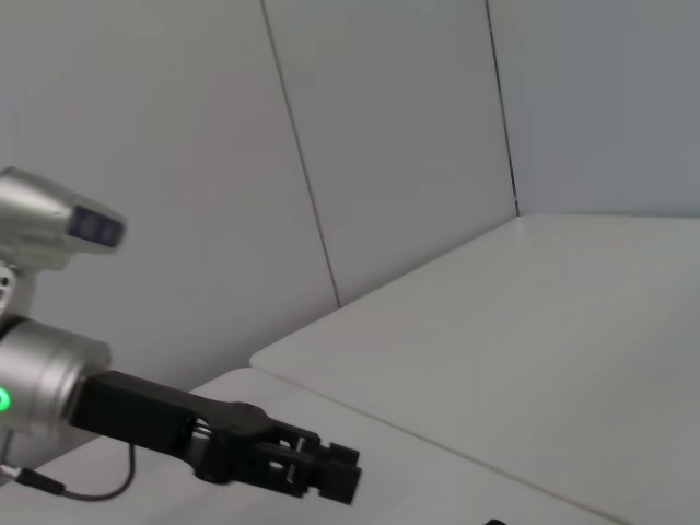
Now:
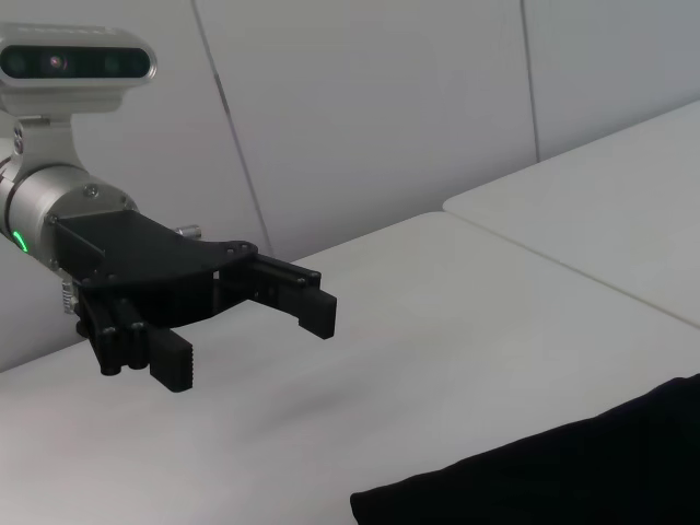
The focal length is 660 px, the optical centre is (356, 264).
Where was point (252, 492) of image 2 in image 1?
out of view
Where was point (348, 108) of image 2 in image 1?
[139, 273]
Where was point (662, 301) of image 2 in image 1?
[455, 442]
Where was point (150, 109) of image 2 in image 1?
out of view
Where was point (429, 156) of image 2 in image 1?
[231, 312]
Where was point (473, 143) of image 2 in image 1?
[274, 296]
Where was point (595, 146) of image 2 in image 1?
[388, 288]
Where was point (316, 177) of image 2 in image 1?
[108, 346]
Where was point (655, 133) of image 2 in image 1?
[438, 274]
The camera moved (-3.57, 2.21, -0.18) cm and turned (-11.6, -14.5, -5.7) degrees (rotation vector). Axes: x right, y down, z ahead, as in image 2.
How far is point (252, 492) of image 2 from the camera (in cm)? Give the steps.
Match in image 1: out of view, so can't triangulate
Depth by eye ≈ 46.0 cm
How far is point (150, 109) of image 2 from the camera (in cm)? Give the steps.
Match in image 1: out of view, so can't triangulate
Depth by eye ≈ 75.7 cm
